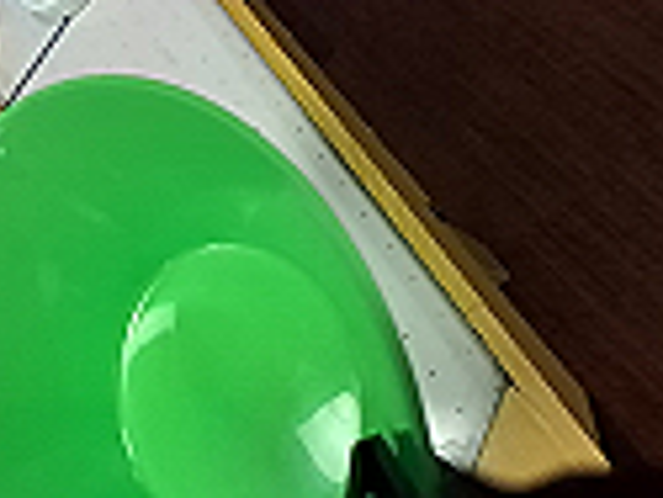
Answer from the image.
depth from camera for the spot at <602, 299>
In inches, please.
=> Approximately 36.0 in.
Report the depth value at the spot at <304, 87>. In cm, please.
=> It's 30.5 cm away.
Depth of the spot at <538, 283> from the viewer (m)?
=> I'd say 0.961 m.
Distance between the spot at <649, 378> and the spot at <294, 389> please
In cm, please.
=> Looks like 95.0 cm.
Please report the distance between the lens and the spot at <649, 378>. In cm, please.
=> Roughly 88.2 cm.
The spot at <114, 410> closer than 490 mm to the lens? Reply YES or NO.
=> YES
